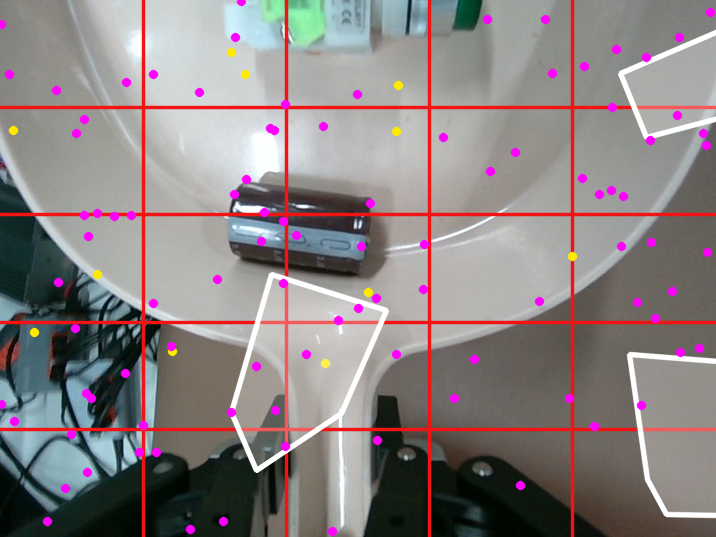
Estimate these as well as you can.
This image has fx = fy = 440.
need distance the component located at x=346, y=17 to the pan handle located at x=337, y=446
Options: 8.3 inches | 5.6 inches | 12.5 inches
5.6 inches
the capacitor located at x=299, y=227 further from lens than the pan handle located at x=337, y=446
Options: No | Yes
Yes
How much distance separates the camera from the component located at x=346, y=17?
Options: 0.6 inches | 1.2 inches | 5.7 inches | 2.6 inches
5.7 inches
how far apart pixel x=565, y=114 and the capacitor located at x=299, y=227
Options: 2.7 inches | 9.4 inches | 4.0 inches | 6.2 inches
4.0 inches
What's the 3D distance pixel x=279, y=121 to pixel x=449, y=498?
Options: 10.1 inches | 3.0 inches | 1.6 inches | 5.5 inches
5.5 inches
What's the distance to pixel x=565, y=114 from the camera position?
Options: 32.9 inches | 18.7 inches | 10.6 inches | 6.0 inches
6.0 inches
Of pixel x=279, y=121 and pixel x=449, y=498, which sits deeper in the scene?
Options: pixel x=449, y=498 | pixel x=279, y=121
pixel x=279, y=121
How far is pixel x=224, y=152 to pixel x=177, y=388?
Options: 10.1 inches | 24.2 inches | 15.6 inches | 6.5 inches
15.6 inches
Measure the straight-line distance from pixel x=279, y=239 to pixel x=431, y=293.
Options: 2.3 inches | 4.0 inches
2.3 inches
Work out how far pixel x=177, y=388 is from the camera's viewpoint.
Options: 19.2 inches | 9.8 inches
19.2 inches
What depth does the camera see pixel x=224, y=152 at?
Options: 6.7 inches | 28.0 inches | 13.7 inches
6.7 inches
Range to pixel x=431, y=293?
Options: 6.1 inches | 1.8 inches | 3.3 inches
6.1 inches
